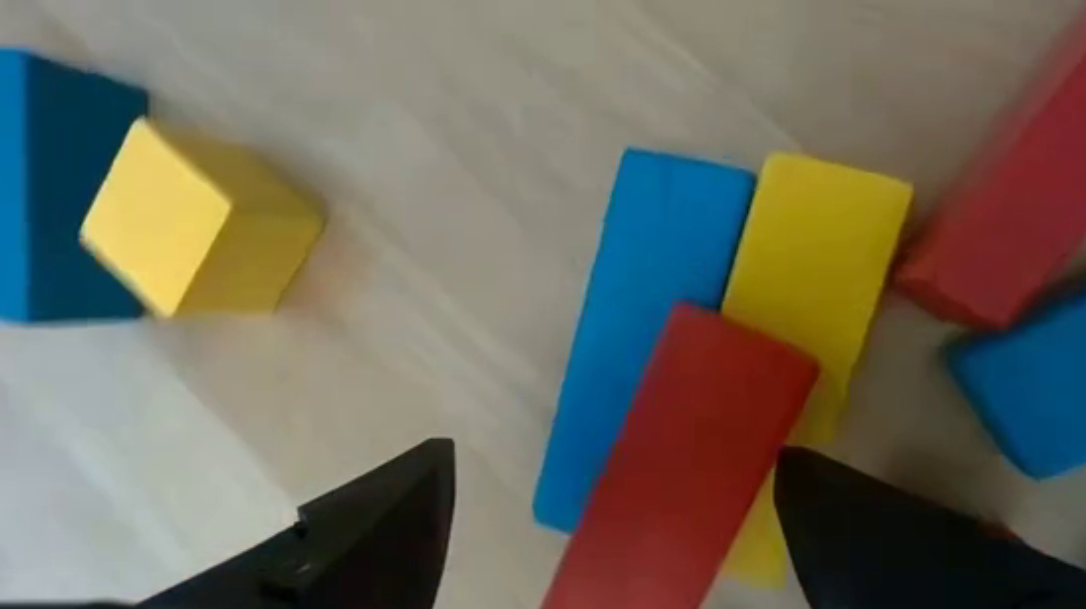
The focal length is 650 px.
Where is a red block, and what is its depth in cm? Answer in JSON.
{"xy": [725, 389], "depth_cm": 10.7}
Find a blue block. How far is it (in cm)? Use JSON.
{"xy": [36, 118], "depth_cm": 14.3}
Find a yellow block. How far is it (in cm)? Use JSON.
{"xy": [199, 227], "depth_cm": 13.0}
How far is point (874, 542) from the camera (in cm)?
8.3
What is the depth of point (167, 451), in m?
0.177
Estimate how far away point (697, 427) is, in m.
0.109
